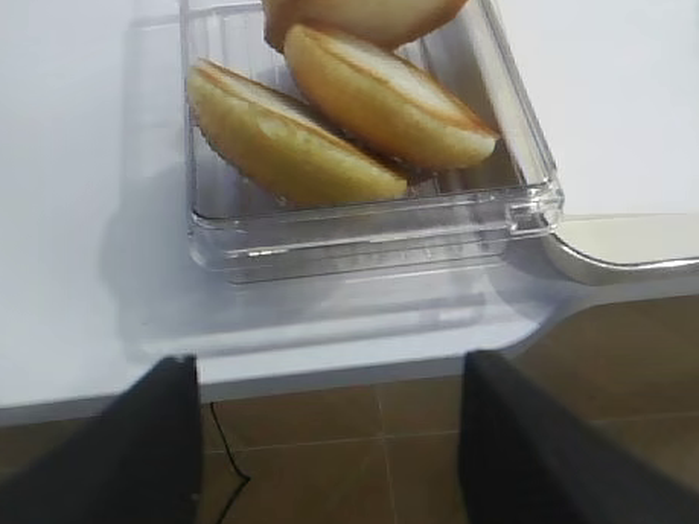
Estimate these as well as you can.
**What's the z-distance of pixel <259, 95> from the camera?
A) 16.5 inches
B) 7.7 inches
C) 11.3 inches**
C) 11.3 inches

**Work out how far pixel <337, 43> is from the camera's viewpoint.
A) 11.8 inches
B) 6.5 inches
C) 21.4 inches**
A) 11.8 inches

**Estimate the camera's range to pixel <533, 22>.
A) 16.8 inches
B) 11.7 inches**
A) 16.8 inches

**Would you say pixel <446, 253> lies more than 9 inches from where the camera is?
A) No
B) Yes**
B) Yes

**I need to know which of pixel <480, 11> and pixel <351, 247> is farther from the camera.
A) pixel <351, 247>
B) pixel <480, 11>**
B) pixel <480, 11>

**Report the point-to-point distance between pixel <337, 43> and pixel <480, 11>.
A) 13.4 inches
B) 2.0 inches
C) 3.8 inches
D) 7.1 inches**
C) 3.8 inches

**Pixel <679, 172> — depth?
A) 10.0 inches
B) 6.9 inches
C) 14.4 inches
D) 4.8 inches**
C) 14.4 inches

